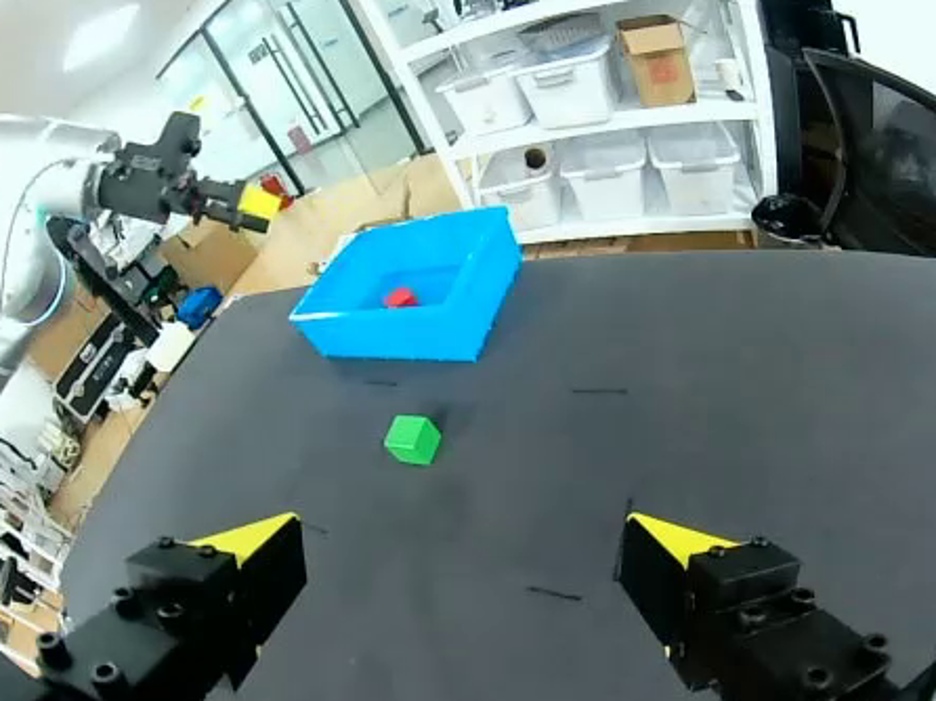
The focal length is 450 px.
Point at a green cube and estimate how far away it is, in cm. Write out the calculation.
Pixel: (414, 437)
Edge pixels: (390, 431), (437, 447)
Span in the image = sqrt((437 - 390)^2 + (447 - 431)^2) = 50 px
Real span: about 4.1 cm
Distance = focal length * real span / span in the image = 450 * 4.1 / 50 = 36.9 cm
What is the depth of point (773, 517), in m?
0.22
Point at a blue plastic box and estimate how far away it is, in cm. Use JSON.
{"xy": [341, 322], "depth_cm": 44.3}
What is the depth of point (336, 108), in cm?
316.2
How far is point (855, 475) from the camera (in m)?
0.21
